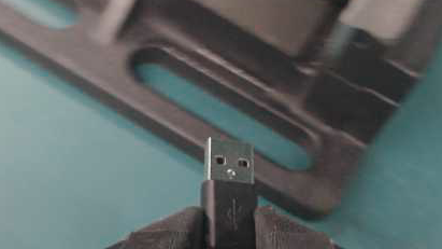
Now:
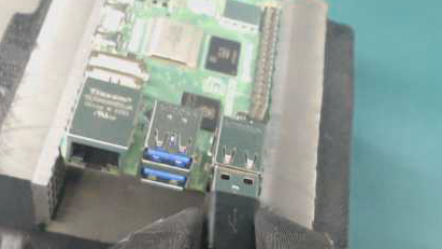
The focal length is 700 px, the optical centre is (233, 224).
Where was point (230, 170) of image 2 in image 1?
moved
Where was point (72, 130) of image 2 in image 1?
out of view
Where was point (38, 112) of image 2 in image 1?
out of view
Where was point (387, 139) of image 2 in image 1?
out of view
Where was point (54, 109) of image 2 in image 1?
out of view
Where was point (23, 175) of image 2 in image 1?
out of view
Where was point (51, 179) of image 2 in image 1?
out of view
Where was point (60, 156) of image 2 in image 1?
out of view
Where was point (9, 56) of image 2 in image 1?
out of view
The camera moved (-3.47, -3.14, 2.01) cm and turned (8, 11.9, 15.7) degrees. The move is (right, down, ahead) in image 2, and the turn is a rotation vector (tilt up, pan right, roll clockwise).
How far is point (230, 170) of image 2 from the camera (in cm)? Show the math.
In image 1: it moved, so can't triangulate
Depth by eye ≈ 18.4 cm
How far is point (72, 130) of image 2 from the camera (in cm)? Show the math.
In image 1: out of view, so can't triangulate
Depth by eye ≈ 17.4 cm
